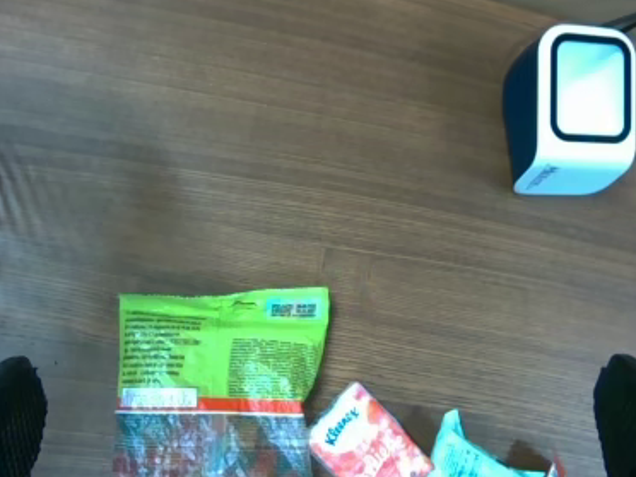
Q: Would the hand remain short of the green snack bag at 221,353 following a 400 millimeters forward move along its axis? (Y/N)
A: N
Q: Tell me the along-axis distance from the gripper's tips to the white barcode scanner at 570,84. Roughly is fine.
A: 352 millimeters
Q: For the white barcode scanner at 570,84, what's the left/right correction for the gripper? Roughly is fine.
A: right 192 millimeters
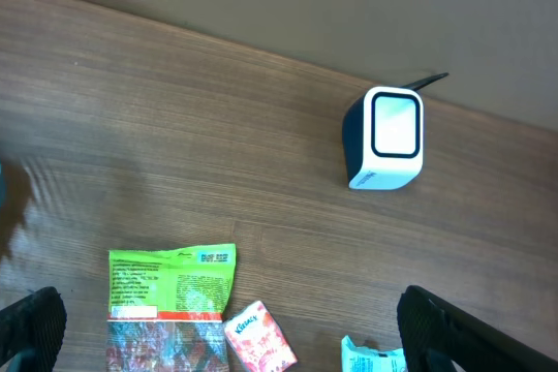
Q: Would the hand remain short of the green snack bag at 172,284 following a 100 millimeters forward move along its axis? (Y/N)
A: Y
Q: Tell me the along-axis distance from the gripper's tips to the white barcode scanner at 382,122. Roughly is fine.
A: 352 millimeters
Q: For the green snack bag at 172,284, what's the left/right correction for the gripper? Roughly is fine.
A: left 66 millimeters
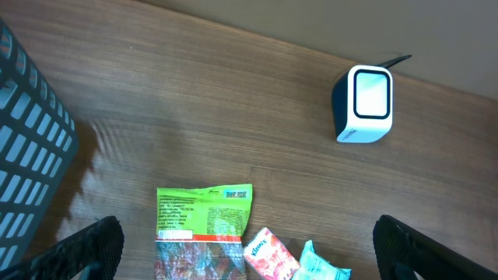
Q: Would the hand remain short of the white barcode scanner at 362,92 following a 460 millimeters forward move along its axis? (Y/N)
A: N
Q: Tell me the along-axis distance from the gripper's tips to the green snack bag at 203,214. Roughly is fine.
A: 209 millimeters
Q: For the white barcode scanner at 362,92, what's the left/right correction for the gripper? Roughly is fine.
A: right 192 millimeters
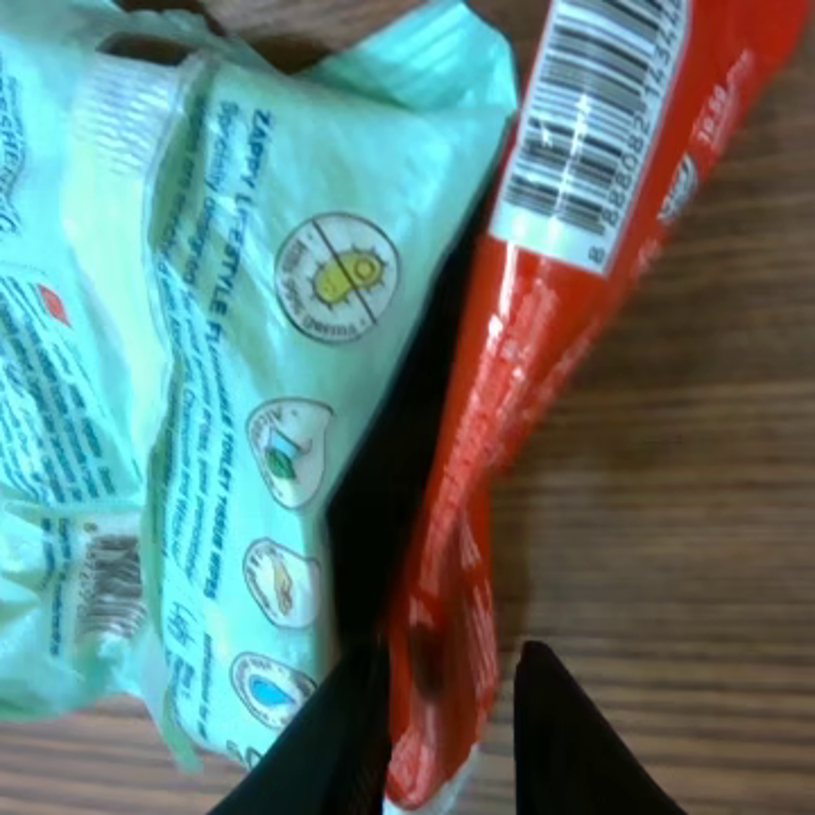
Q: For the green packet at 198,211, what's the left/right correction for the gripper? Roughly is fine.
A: left 25 millimeters
